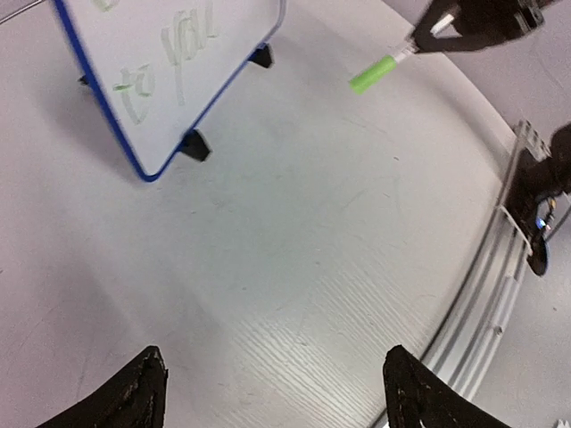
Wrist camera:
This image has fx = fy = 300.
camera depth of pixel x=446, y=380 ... 25 centimeters
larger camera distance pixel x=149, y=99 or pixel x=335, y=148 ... pixel x=335, y=148
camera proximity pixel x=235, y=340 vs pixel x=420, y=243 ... pixel x=235, y=340
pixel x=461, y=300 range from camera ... 29 centimeters
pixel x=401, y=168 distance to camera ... 34 centimeters
